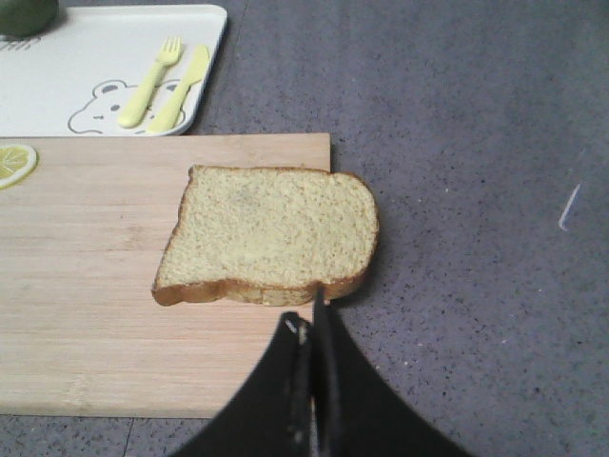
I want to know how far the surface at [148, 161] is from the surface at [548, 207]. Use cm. approx. 32.2 cm
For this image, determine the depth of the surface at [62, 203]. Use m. approx. 0.370 m
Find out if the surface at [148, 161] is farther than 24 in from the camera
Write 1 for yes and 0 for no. 0
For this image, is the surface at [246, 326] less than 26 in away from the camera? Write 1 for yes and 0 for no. 1
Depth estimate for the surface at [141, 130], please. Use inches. approx. 17.5 in
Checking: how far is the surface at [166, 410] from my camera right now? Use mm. approx. 262 mm
